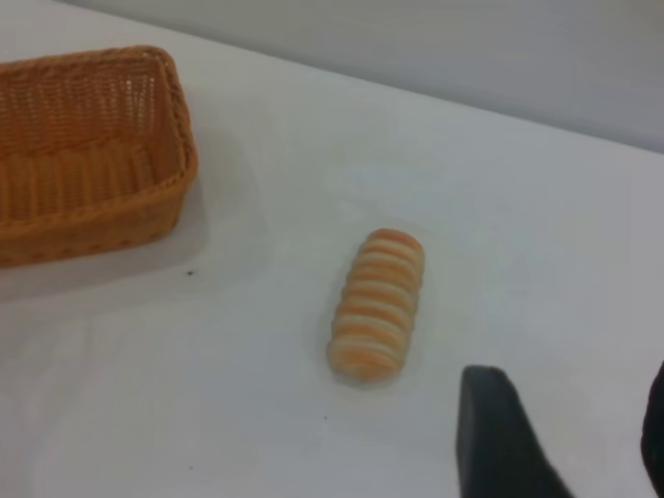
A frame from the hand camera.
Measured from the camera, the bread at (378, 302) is 51 cm away.
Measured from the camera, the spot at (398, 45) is 73 cm away.
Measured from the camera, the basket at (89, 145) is 63 cm away.
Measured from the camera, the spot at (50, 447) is 45 cm away.
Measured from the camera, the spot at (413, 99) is 74 cm away.
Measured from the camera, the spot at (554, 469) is 47 cm away.
